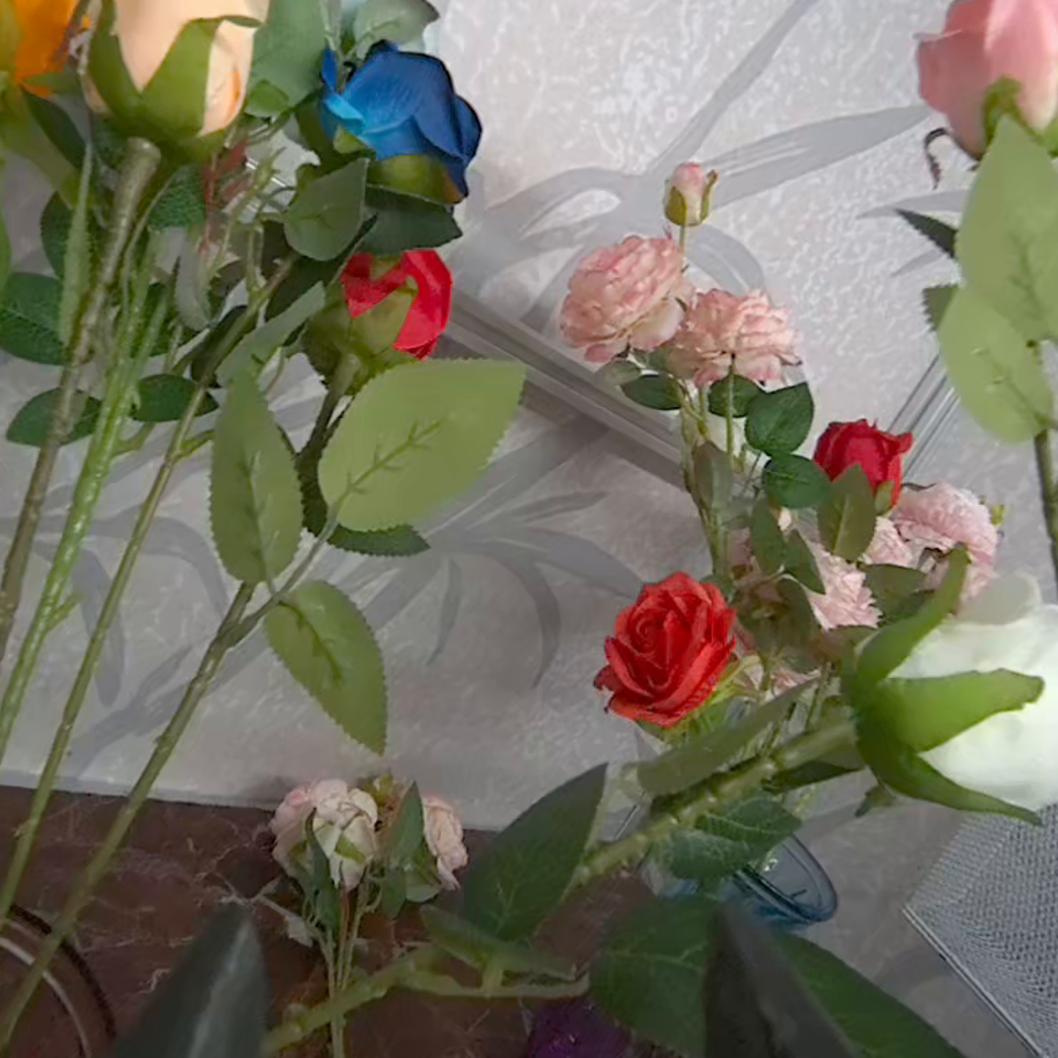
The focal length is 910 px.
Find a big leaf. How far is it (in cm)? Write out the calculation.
Position in the image: (417, 436)
Edges: (370, 530), (454, 362)
Apparent size = √((454 − 370)² + (530 − 362)²) = 188 px
Real size ≈ 5.5 cm
Depth = focal length × real size ÷ apparent size = 910 × 5.5 ÷ 188 = 26.6 cm
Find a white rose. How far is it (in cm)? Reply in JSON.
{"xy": [1047, 747], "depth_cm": 20.6}
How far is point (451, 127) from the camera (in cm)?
31.8
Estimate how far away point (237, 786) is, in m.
0.706
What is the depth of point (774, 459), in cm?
54.4
